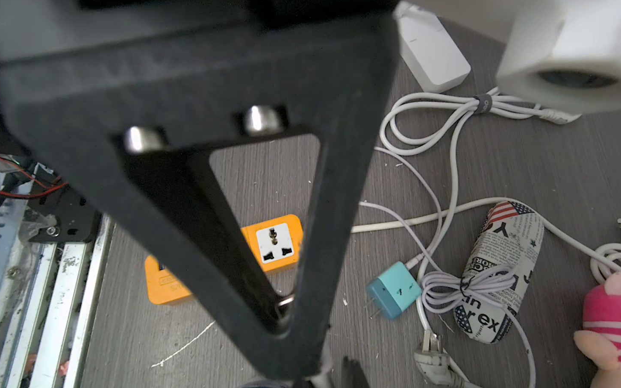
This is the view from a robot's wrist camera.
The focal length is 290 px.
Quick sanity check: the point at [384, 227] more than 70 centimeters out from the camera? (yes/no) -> No
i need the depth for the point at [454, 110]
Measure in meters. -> 0.391 meters
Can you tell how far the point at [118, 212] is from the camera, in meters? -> 0.060 meters
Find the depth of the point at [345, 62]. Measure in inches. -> 1.9 inches
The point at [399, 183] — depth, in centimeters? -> 35.5 centimeters
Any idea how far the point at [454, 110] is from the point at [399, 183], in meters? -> 0.136 meters
